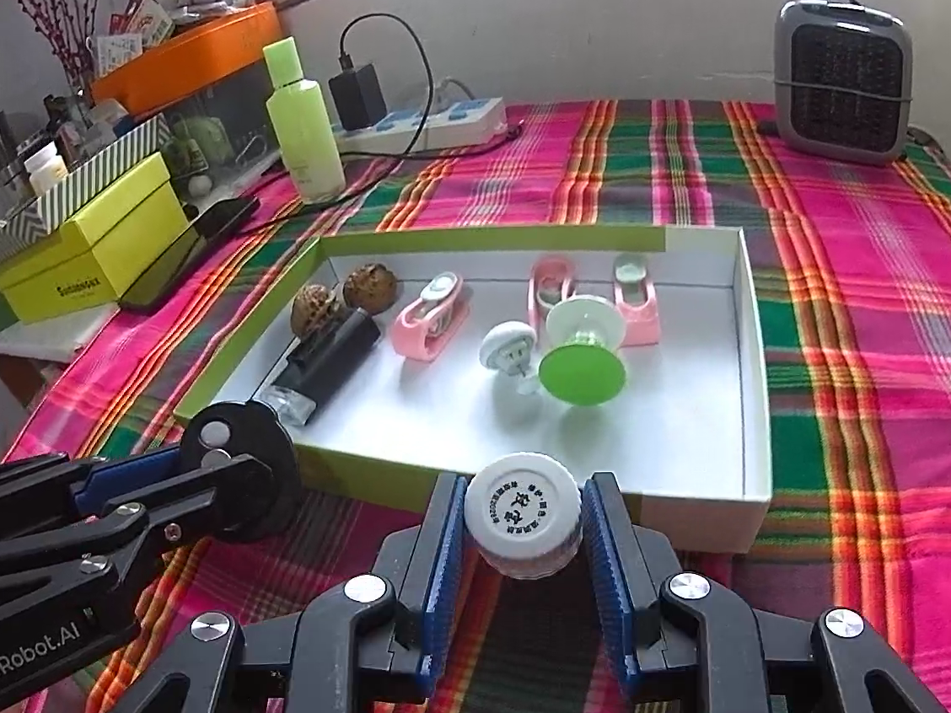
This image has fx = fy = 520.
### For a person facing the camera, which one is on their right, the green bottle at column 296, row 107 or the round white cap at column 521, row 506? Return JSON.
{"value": "the green bottle"}

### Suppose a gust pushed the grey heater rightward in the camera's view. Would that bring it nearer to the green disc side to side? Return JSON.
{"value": "no"}

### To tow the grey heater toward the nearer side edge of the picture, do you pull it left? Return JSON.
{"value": "no"}

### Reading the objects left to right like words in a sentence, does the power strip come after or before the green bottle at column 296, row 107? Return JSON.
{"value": "after"}

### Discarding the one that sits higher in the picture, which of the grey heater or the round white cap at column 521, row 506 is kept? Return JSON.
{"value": "the round white cap"}

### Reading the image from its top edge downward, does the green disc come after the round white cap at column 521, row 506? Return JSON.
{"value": "no"}

